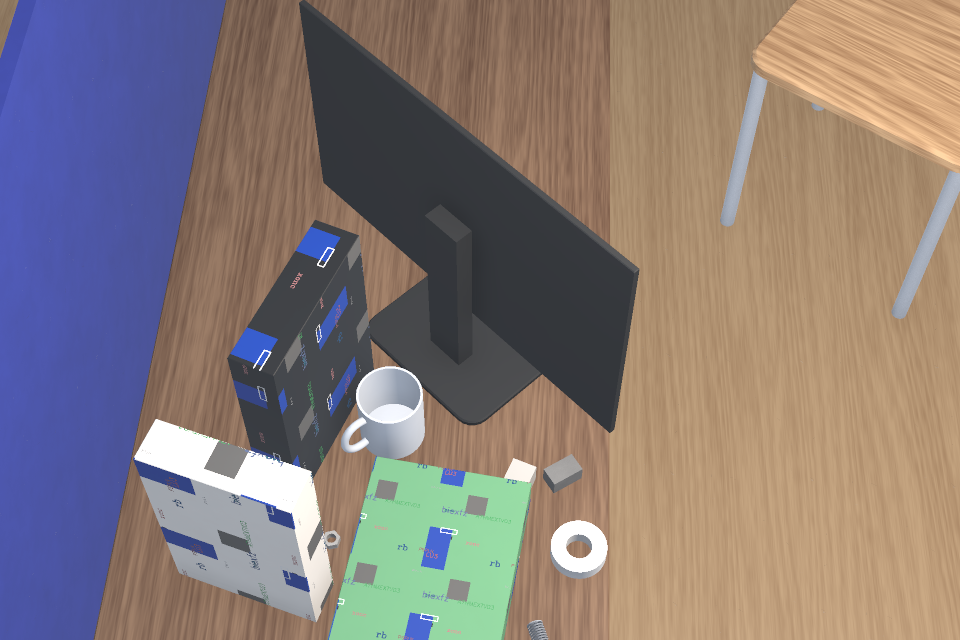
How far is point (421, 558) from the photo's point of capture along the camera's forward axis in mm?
1736

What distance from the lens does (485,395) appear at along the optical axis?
1.914 m

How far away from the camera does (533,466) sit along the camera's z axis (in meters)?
1.832

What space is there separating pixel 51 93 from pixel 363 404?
53.5 centimetres

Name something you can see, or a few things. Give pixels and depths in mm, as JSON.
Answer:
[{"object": "monitor", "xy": [467, 246], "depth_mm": 1743}]

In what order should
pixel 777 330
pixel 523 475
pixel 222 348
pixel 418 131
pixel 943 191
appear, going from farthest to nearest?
1. pixel 777 330
2. pixel 943 191
3. pixel 222 348
4. pixel 523 475
5. pixel 418 131

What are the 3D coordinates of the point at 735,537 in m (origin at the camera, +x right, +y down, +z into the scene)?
(0.444, 0.378, 2.548)

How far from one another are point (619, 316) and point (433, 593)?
40.5 cm

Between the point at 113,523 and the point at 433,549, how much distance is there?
0.565 m

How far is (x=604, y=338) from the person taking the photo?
64.40 inches

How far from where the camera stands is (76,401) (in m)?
1.869

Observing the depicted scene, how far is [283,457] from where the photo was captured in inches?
69.08

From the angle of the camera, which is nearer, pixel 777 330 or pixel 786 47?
pixel 786 47

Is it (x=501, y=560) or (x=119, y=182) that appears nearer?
(x=501, y=560)

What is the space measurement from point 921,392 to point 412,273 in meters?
1.152

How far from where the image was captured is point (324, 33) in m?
1.713

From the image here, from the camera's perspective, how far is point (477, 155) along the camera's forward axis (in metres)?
1.605

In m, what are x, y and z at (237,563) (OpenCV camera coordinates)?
(-0.278, 0.280, 1.683)
